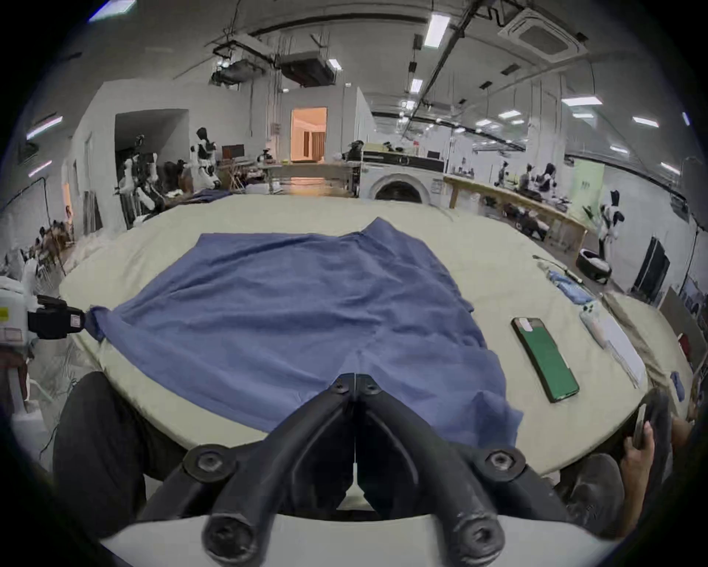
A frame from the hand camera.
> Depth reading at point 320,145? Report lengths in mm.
5378 mm
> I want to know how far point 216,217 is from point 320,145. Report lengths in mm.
6110 mm
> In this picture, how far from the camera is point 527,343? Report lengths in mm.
243 mm
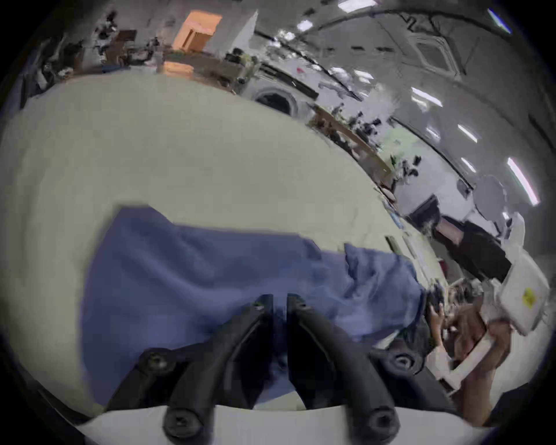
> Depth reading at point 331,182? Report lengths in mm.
438 mm
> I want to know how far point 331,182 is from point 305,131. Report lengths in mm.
453 mm
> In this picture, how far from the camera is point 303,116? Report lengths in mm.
1263 mm
